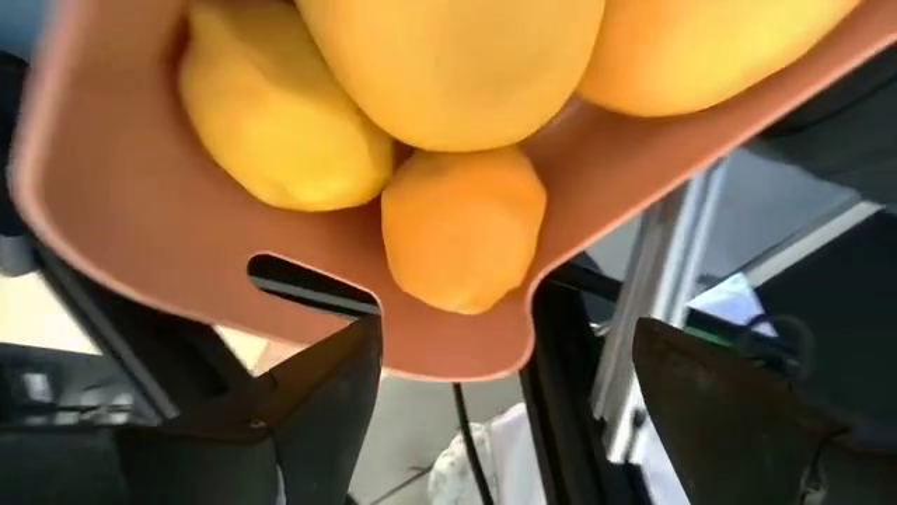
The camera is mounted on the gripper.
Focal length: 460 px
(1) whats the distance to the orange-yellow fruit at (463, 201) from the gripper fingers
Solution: Something like 4.0 cm.
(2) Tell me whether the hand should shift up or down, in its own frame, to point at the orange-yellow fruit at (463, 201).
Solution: The gripper should go up.
